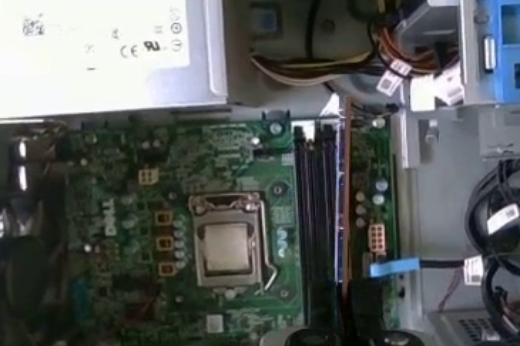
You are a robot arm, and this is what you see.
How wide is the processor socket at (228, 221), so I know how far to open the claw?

51 millimeters

